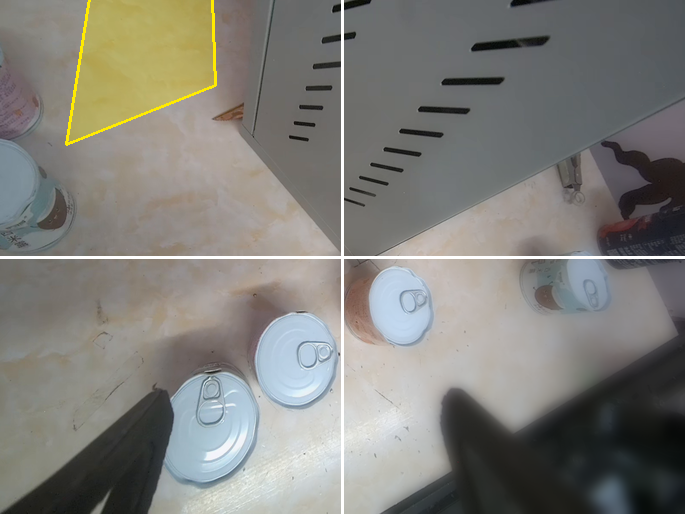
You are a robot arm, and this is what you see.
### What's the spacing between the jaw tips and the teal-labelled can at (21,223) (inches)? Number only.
10.5

